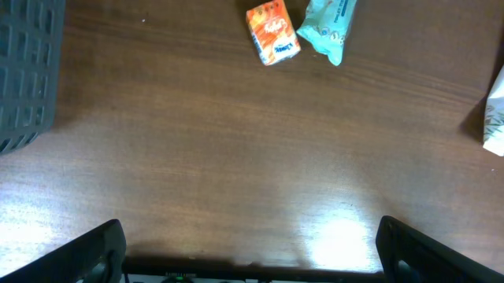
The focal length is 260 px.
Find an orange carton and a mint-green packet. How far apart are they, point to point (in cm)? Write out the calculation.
Orange carton: pixel (268, 20), depth: about 34.0 cm
Mint-green packet: pixel (324, 30), depth: about 33.7 cm
Difference across the image: about 7.5 cm
Depth difference = 34.0 - 33.7 = 0.3 cm
Total distance = sqrt(difference across the image^2 + depth difference^2) = sqrt(7.5^2 + 0.3^2) = 7.5 cm
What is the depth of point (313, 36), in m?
0.342
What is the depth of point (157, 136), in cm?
36.4
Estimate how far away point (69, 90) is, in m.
0.340
